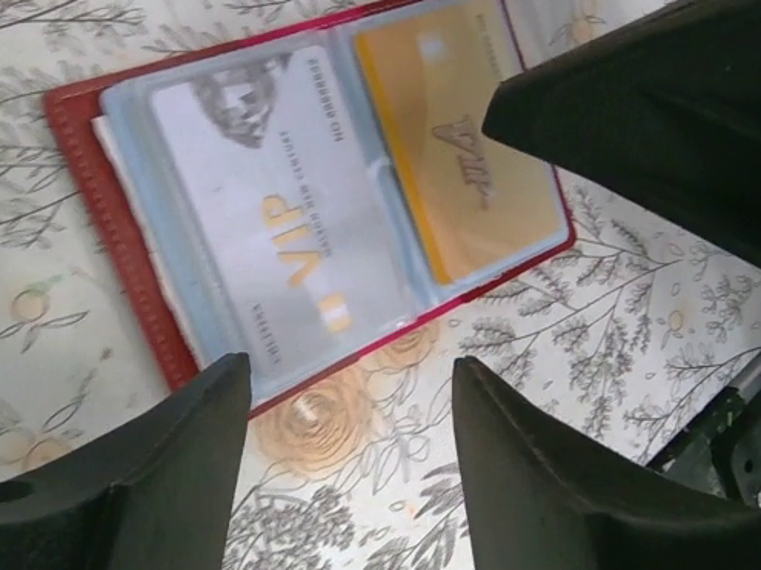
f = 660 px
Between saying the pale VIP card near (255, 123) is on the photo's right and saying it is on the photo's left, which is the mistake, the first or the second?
the first
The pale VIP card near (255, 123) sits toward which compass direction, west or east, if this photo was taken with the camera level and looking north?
west
